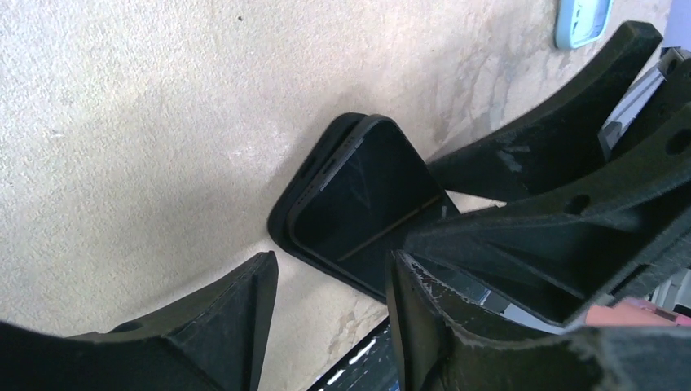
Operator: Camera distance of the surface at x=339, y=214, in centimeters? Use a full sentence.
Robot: Relative to the camera, the surface at x=339, y=214 sits at a depth of 16.9 cm.
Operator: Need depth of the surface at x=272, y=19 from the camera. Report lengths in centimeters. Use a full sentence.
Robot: From where the picture was taken, the surface at x=272, y=19 is about 13.6 cm away.
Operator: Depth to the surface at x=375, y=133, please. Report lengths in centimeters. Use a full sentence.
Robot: The camera is separated from the surface at x=375, y=133 by 16.8 cm.
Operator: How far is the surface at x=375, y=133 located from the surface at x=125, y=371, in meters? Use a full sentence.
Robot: The distance separating the surface at x=375, y=133 and the surface at x=125, y=371 is roughly 0.137 m.
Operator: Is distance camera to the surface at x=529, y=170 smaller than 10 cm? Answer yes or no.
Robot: no
